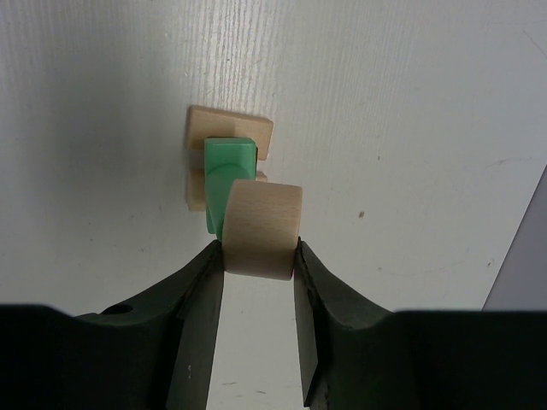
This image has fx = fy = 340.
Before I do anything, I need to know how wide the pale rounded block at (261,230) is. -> 31mm wide.
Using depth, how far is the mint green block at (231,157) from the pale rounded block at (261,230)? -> Around 81mm.
